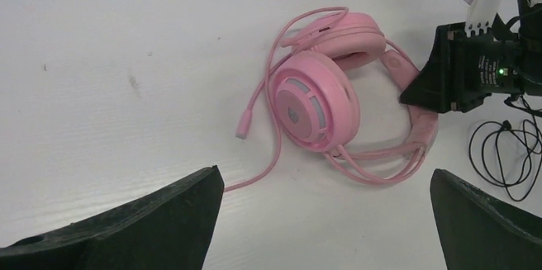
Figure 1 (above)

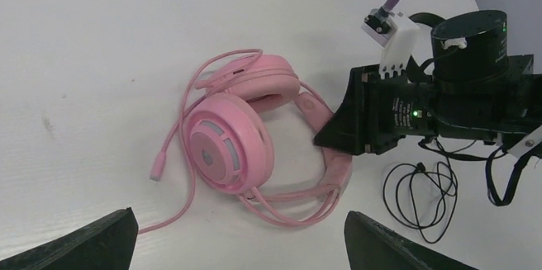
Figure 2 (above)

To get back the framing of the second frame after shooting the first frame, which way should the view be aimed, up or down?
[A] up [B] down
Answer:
[A] up
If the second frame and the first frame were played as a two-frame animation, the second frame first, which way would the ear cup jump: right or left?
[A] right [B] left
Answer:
[A] right
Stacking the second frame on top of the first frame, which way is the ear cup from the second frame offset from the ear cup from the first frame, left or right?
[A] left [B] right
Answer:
[A] left
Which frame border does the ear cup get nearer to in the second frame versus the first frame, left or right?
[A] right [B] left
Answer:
[B] left
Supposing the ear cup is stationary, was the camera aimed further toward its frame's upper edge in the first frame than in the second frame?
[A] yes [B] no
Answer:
[B] no
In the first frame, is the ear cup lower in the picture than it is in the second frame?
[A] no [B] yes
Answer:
[A] no
